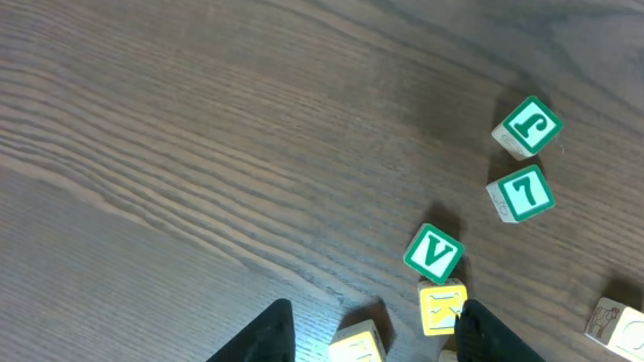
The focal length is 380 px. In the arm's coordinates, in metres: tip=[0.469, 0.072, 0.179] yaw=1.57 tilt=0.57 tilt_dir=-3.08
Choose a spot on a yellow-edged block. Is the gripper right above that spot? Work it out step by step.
Yellow-edged block: pixel (443, 298)
Spot straight below the gripper: (379, 262)
Gap right in the picture ≈ 0.042 m
Gap up in the picture ≈ -0.020 m
Picture right, in the arm's axes = (cos(yaw), sin(yaw)) = (cos(1.57), sin(1.57)) = (0.001, 1.000)
Picture up, in the arm's axes = (-sin(yaw), cos(yaw)) = (-1.000, 0.001)
Move = gap right · picture right + gap up · picture up = 0.042 · (0.001, 1.000) + (-0.020) · (-1.000, 0.001) = (0.020, 0.042) m
Target = tip + move = (0.469, 0.072) + (0.020, 0.042) = (0.489, 0.114) m
Distance to move = √(0.020² + 0.042²) = 0.047 m
Lined up (within 0.02 m)? 0.047 ≥ 0.02, so no
